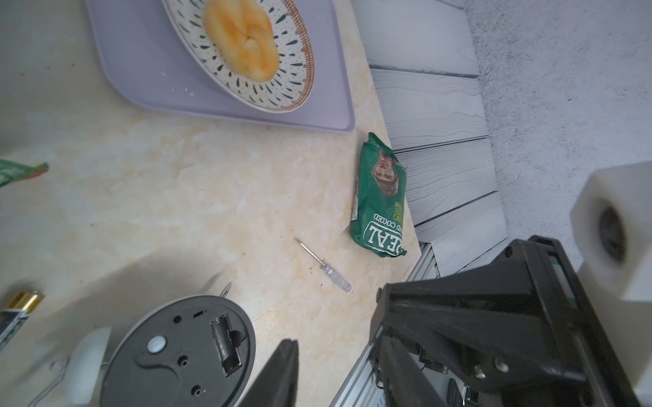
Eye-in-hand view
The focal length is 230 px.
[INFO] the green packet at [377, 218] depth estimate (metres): 0.460
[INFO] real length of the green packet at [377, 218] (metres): 0.237
